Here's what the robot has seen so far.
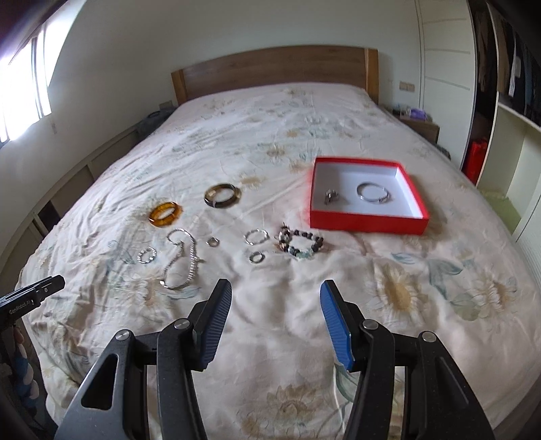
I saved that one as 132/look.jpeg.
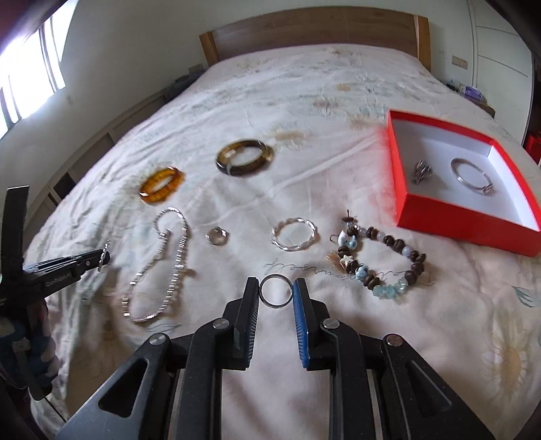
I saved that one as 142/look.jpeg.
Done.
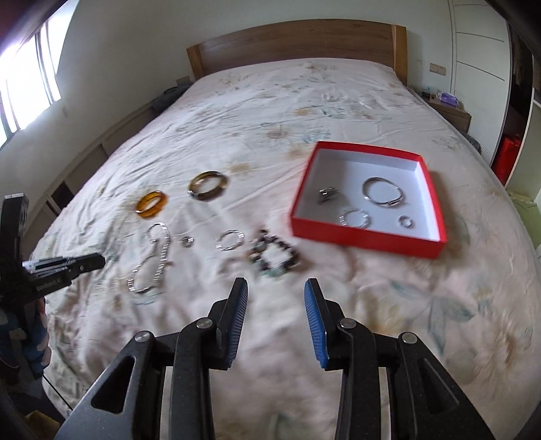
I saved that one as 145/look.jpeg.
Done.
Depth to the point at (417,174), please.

0.311m

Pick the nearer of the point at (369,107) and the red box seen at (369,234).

the red box seen at (369,234)

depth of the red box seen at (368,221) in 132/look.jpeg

0.299m

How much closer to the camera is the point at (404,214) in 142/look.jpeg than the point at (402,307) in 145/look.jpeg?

0.045m

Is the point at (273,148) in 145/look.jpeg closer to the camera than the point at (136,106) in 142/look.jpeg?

yes

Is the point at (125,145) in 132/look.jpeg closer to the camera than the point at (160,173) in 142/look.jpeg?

no

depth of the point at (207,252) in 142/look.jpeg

0.186m

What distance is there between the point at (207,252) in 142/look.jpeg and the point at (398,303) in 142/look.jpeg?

0.163m

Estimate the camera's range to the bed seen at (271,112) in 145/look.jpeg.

0.621m

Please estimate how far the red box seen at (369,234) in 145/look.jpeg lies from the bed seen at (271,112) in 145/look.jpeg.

0.580m

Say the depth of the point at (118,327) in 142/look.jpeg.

0.129m

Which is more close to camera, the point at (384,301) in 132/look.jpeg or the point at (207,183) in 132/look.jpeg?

the point at (384,301) in 132/look.jpeg

